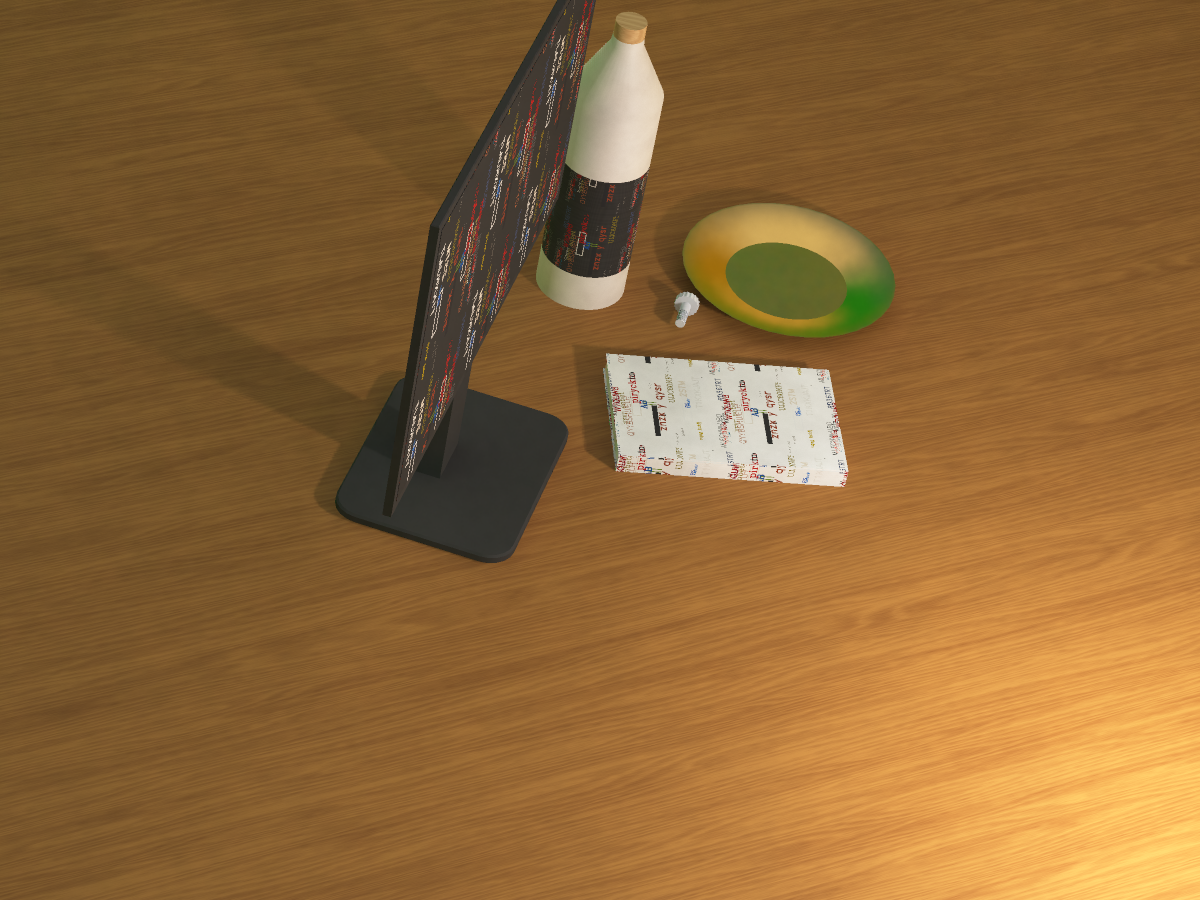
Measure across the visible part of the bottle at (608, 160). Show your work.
Real size ≈ 8.0 cm
Edges: (567, 152), (648, 169)
Apparent size = √((648 - 567)² + (169 - 152)²) = 83 px
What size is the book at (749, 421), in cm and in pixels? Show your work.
Real size ≈ 22.2 cm
Edges: (608, 412), (839, 428)
Apparent size = √((839 - 608)² + (428 - 412)²) = 232 px
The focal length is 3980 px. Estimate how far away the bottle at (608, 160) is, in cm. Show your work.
Distance = focal length · real size / apparent size = 3980 · 8.0 / 83 = 383.6 cm
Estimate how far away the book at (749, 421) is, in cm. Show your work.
Distance = focal length · real size / apparent size = 3980 · 22.2 / 232 = 380.8 cm
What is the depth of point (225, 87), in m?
4.06
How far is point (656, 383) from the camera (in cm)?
377.4
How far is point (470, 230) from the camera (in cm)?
332.2
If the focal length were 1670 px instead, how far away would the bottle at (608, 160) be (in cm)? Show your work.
Distance = focal length · real size / apparent size = 1670 · 8.0 / 83 = 161.0 cm
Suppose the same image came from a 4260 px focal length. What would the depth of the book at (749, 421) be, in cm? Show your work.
Distance = focal length · real size / apparent size = 4260 · 22.2 / 232 = 407.6 cm
